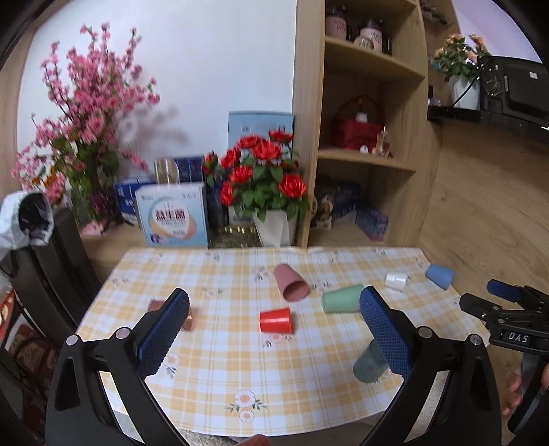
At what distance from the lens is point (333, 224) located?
3.349 ft

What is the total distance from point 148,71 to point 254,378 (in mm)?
1244

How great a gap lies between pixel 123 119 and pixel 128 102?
0.20m

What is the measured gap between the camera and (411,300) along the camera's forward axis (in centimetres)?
52.8

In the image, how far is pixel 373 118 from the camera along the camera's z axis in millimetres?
818

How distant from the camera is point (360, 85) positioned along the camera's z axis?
0.77m

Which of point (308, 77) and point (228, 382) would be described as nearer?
point (228, 382)

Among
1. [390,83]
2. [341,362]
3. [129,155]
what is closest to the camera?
[341,362]

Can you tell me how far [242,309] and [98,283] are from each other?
748 mm

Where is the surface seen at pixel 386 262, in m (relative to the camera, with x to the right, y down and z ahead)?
(0.427, 0.130, 0.707)

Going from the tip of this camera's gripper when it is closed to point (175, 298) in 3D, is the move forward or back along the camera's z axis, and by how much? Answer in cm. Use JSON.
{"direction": "back", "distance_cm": 3.8}

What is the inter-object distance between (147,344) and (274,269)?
0.56 meters

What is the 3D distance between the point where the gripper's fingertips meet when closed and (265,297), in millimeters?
445

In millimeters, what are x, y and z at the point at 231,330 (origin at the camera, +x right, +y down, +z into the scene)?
(-98, 238, 444)

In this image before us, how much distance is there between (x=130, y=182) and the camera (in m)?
0.86

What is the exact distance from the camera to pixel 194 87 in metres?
0.76

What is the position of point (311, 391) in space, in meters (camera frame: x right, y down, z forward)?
(0.073, 0.315, 0.312)

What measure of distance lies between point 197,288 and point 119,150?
871 mm

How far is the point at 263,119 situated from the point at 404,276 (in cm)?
78.2

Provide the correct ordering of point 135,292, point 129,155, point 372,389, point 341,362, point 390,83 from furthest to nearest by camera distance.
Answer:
point 129,155
point 390,83
point 135,292
point 341,362
point 372,389

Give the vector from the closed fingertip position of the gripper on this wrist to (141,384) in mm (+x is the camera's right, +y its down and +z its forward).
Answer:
(-40, 13, -89)

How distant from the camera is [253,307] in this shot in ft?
1.68

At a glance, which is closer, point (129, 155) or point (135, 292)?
point (135, 292)

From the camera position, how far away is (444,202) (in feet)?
2.04

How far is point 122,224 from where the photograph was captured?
920mm

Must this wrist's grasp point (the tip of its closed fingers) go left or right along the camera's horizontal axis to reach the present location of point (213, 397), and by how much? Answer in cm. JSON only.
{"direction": "left", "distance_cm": 11.1}

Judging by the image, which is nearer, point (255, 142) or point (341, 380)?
point (341, 380)
